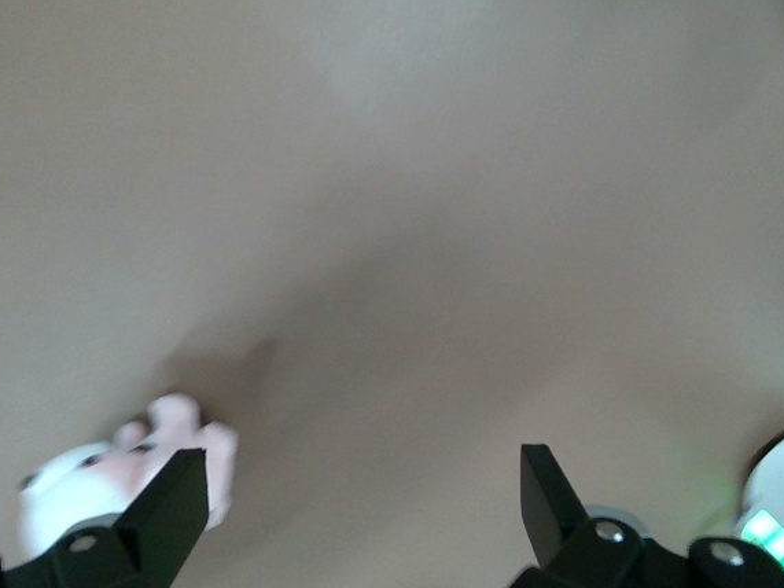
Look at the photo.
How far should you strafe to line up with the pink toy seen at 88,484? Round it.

That's 23 centimeters left.

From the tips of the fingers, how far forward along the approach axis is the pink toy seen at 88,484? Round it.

Around 23 centimeters to go.

